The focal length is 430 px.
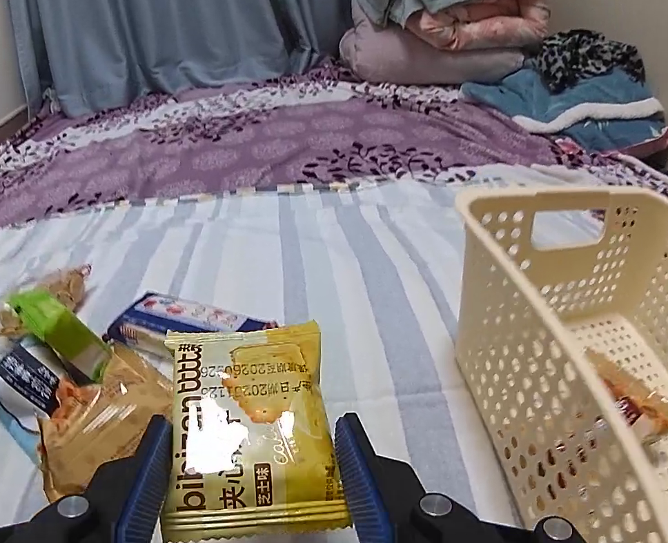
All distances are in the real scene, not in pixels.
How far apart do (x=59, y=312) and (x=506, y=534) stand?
0.828ft

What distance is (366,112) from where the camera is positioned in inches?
39.38

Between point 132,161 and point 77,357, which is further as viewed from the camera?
point 132,161

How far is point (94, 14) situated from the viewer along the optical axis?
42.62 inches

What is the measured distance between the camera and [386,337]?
285mm

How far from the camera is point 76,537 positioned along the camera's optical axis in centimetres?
5.4

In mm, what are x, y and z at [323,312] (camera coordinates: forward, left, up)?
(311, 8, -30)

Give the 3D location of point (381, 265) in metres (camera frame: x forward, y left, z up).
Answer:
(0.363, -0.041, 0.006)

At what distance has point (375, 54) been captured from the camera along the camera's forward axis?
3.864 ft

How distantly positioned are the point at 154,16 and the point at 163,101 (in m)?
0.337

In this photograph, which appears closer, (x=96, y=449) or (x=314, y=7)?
(x=96, y=449)

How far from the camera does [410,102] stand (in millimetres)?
1028

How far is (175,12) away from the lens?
1168 millimetres

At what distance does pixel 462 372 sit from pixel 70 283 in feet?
1.057

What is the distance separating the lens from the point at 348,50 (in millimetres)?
1296

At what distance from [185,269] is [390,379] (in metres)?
0.220

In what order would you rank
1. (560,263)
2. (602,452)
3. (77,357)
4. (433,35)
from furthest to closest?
(433,35) > (560,263) > (77,357) > (602,452)

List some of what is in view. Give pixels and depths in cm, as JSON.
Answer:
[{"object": "cream perforated basket", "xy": [531, 372], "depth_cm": 17.0}, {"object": "yellow biscuit packet", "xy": [249, 432], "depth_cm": 11.1}]
